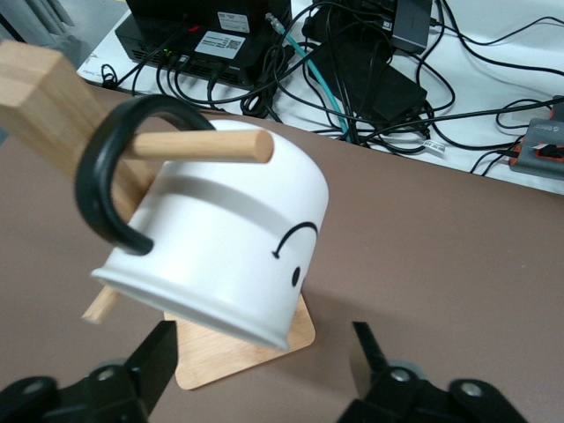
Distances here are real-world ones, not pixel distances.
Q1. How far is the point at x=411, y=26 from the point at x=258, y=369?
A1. 568 mm

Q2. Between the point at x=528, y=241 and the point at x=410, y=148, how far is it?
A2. 190 mm

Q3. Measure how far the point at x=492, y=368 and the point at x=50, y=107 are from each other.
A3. 436 mm

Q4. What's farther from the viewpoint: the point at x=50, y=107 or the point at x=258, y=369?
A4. the point at x=258, y=369

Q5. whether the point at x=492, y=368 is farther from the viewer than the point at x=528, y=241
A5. no

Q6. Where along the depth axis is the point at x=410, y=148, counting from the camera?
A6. 493 mm

